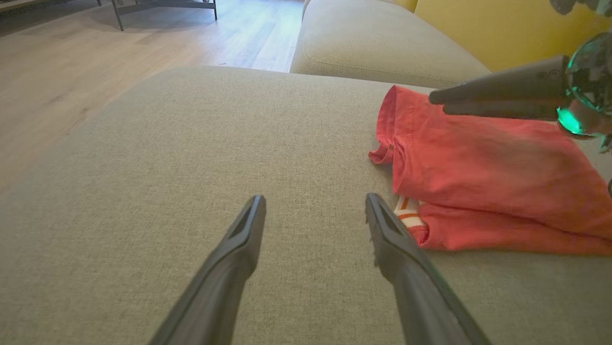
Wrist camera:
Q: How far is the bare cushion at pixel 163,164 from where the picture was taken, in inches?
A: 9.1
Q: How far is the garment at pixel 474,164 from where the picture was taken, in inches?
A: 8.4
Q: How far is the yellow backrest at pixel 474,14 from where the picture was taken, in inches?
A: 33.8
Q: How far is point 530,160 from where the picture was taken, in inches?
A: 8.2
